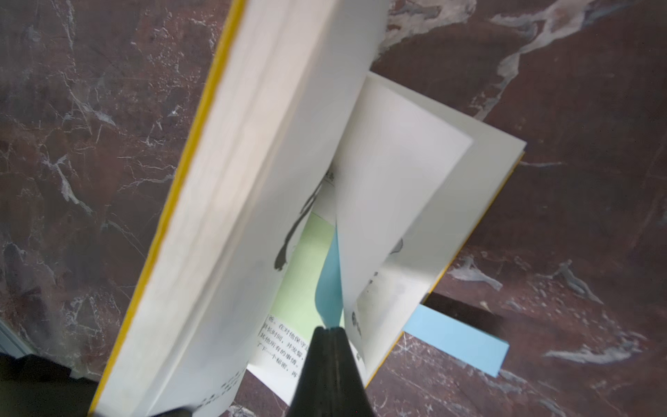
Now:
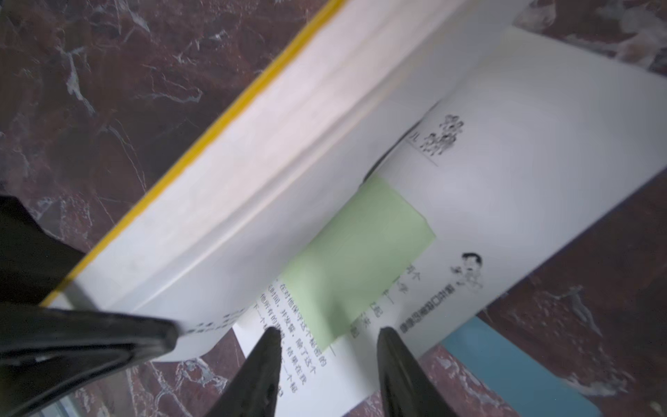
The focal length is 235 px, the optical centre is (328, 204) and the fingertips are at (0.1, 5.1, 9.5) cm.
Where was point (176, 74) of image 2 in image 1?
[149, 157]
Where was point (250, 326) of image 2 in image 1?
[265, 363]
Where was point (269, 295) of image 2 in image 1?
[272, 336]
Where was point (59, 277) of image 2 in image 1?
[84, 414]
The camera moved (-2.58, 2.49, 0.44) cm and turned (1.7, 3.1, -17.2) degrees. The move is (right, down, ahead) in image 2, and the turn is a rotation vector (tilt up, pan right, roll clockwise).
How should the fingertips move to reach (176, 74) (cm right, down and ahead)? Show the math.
In image 1: (149, 157)
Lens distortion: small, but non-square pixels can throw off triangulation
Estimated depth ≈ 21.4 cm
Right of the camera ≈ -13.9 cm
Down from the camera ≈ -11.1 cm
Offset = (right, down, depth) - fingertips = (-13.9, -11.1, 21.4) - (0.1, 5.1, 9.5) = (-14.0, -16.2, 11.9) cm
Is that point where the fingertips would close? no
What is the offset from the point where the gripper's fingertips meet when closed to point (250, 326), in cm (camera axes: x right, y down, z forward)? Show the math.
In image 1: (265, 363)
Lens distortion: small, but non-square pixels can throw off triangulation
Estimated depth ≈ 15.3 cm
Right of the camera ≈ -5.1 cm
Down from the camera ≈ 7.4 cm
Offset = (right, down, depth) - fingertips = (-5.1, 7.4, 15.3) - (0.1, 5.1, 9.5) = (-5.2, 2.3, 5.8) cm
Is that point where the fingertips would close? no
